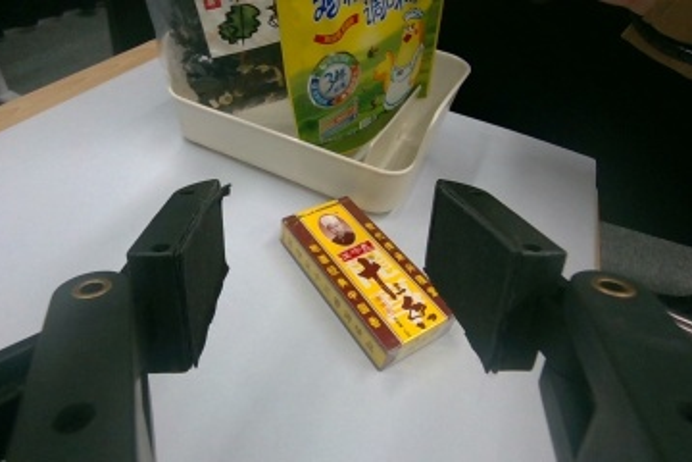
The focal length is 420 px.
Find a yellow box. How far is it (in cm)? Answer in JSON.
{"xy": [379, 293], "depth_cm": 25.9}
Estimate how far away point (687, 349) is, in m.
0.059
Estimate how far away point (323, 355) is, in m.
0.251
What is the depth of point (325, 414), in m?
0.226
